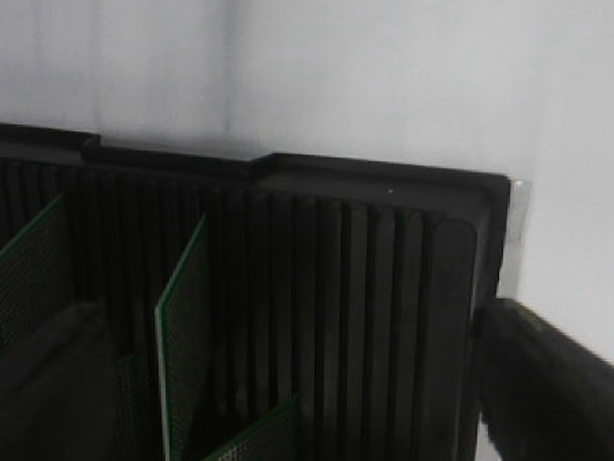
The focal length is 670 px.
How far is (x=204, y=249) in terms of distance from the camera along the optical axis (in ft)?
0.814

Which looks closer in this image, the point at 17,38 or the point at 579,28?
the point at 579,28

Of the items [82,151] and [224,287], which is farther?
[82,151]

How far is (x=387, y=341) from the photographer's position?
24.1 cm

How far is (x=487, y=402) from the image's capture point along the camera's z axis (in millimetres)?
111

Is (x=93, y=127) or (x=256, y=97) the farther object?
(x=93, y=127)

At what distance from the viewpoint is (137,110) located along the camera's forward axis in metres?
0.292

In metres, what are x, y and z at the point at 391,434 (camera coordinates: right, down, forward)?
(0.031, 0.075, 0.254)

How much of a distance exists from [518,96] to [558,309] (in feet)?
0.258

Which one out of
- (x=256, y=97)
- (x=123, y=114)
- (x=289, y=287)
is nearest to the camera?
(x=289, y=287)

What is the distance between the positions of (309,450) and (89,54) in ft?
0.634

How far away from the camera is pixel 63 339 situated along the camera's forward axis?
0.316ft

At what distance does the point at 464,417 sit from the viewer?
0.245 metres

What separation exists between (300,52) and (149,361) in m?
0.144

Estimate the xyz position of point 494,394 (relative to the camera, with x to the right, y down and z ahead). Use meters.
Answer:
(0.029, 0.025, 0.107)

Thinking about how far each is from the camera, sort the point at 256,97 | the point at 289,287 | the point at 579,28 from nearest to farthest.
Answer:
the point at 579,28 < the point at 289,287 < the point at 256,97

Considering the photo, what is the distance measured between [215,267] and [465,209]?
9.7 cm

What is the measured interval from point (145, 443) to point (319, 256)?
5.15 inches

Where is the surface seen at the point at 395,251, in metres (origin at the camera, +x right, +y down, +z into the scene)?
(0.030, 0.007, 0.231)

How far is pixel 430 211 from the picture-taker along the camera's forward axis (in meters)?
0.222

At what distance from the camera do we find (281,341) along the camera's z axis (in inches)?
10.15

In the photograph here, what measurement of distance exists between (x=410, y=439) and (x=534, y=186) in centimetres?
10.1

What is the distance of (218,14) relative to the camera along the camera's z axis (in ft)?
0.880
